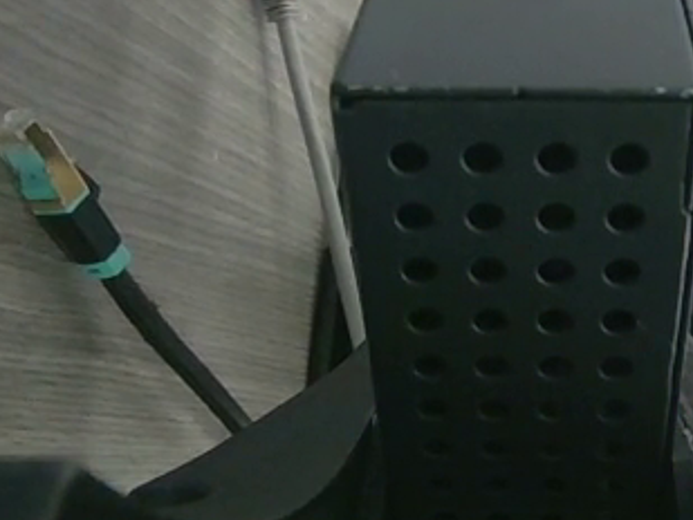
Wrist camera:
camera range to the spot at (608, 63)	6.4 cm
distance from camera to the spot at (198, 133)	30.9 cm
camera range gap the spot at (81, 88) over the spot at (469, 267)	19.2 cm
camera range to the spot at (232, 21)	32.7 cm
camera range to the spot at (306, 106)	36.0 cm
